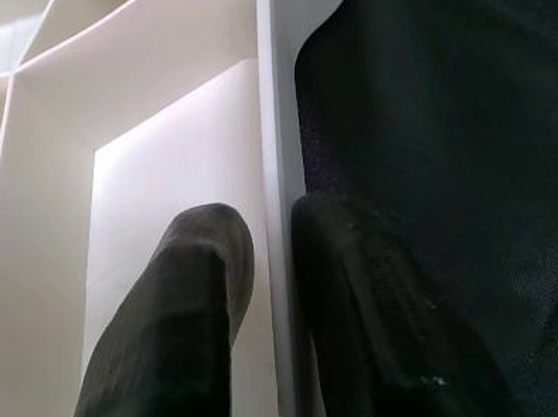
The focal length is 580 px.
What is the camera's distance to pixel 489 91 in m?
0.136

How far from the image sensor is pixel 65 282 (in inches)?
5.53

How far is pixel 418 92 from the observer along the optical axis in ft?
0.457

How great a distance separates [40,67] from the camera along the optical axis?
0.137m

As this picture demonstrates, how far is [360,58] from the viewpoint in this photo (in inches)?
5.84

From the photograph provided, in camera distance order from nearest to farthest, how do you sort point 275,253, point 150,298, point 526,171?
point 150,298
point 275,253
point 526,171

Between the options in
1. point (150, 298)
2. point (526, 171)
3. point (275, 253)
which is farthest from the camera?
point (526, 171)

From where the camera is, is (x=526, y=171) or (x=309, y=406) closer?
(x=309, y=406)

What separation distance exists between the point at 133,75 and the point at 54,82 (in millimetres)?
21

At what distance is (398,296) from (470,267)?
0.188 ft

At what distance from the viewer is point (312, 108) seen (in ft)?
0.482

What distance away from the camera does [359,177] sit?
0.439 feet

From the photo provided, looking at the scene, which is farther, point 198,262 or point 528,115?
point 528,115

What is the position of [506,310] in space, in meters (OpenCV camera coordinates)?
(0.042, 0.019, 0.114)

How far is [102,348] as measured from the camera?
6.7 cm

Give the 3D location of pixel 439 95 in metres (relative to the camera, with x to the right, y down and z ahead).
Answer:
(0.037, -0.027, 0.138)

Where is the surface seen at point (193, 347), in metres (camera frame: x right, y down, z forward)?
(-0.009, 0.015, 0.060)

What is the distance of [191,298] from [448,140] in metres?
0.085

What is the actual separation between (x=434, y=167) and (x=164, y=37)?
69 mm

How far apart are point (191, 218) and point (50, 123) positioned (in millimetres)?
82

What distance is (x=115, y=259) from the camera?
0.147 meters

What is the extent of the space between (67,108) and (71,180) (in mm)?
20

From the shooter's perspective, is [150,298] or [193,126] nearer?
[150,298]
